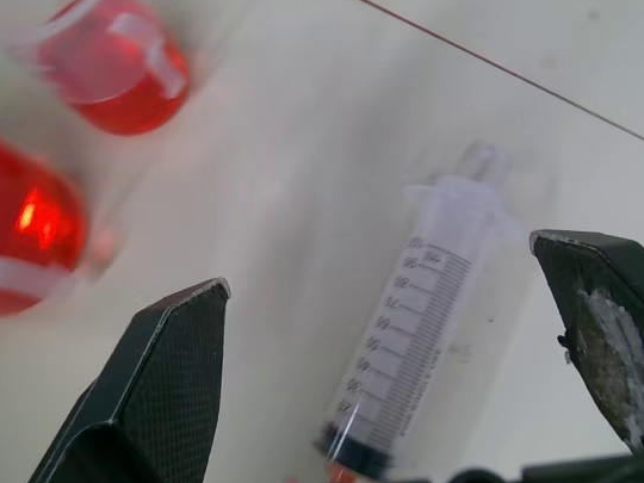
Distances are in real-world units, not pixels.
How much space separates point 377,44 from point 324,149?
6.6 centimetres

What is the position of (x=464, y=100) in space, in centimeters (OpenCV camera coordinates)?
(7.1, -7.0, 23.5)

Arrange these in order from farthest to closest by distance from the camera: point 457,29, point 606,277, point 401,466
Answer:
point 457,29 → point 401,466 → point 606,277

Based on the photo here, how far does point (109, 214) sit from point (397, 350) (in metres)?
0.146

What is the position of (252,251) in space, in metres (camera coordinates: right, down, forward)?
(-0.032, 0.004, 0.218)

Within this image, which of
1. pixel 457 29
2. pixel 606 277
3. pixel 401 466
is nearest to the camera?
pixel 606 277

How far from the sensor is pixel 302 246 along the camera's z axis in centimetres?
21.6

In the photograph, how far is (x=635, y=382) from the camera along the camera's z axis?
0.066 metres

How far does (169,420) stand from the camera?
0.070 m

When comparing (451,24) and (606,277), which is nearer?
(606,277)

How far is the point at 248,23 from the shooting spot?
248 millimetres

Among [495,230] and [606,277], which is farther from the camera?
[495,230]

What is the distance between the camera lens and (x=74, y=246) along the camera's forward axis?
8.79 inches

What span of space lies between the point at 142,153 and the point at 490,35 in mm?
189

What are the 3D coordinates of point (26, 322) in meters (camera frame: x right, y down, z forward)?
(-0.128, 0.035, 0.207)

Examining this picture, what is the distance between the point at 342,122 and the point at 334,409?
134 mm

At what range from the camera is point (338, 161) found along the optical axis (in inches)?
8.95

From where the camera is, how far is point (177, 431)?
71mm

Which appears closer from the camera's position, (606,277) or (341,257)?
(606,277)

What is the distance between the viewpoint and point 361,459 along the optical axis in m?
0.176

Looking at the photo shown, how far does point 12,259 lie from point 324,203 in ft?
0.435

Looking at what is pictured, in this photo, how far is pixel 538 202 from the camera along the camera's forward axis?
8.48 inches

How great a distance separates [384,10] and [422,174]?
0.097 metres
